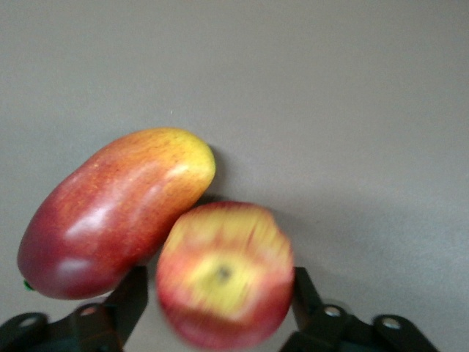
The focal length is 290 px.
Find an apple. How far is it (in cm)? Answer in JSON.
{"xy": [225, 269], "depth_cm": 12.0}
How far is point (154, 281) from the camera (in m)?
0.188
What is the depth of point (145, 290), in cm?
15.1
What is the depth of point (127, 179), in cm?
14.5
